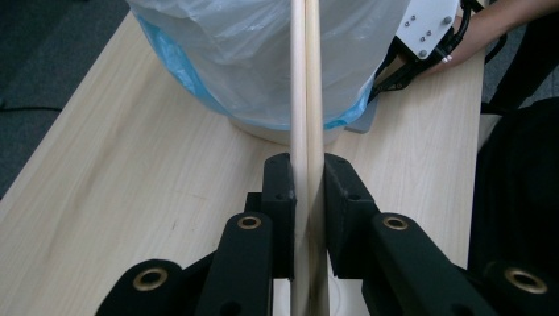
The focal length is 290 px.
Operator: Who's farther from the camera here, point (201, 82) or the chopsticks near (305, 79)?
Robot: point (201, 82)
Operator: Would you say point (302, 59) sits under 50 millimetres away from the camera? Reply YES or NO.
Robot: NO
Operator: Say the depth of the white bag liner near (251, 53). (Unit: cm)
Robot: 18.6 centimetres
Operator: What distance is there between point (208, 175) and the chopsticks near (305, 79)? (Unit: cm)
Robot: 29.9 centimetres
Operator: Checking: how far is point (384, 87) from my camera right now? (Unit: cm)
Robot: 35.4 centimetres
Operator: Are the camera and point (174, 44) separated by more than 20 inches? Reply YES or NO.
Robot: NO
